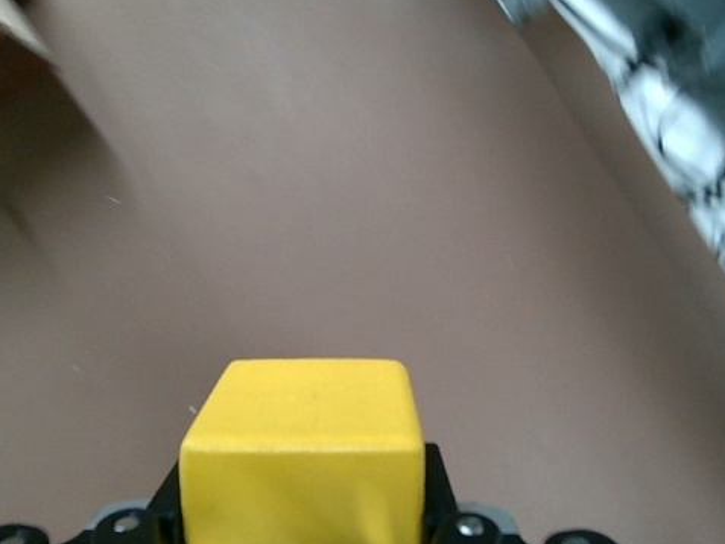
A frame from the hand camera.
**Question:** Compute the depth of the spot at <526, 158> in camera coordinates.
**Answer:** Depth: 0.561 meters.

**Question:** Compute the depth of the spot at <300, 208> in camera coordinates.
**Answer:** Depth: 0.540 meters.

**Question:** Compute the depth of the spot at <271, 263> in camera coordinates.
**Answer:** Depth: 0.535 meters.

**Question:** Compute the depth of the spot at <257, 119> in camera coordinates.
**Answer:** Depth: 0.539 meters.

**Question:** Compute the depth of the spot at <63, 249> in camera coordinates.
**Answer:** Depth: 0.518 meters.

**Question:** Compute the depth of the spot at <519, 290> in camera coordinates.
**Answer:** Depth: 0.556 meters.

